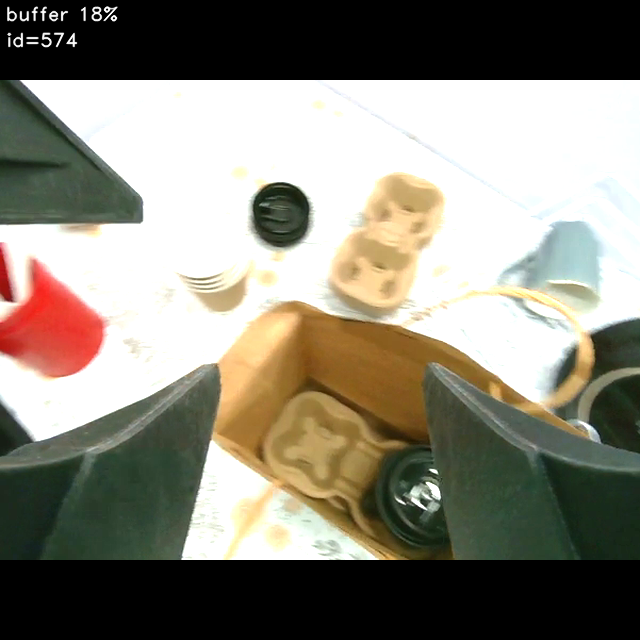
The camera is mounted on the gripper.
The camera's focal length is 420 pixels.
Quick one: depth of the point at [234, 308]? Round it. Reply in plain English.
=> Around 23 in.
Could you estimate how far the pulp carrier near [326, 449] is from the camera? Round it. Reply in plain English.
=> The pulp carrier near [326, 449] sits about 19 in away.
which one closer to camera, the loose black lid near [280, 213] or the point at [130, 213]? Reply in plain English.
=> The point at [130, 213] sits closer.
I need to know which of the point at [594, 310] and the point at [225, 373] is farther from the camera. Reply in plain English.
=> The point at [594, 310] is farther.
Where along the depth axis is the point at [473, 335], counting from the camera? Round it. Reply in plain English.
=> Close to 22 in.
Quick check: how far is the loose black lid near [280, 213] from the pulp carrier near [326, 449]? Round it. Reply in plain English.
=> Around 13 in.
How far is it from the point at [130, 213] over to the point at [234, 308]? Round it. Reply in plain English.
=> I'd say 15 in.
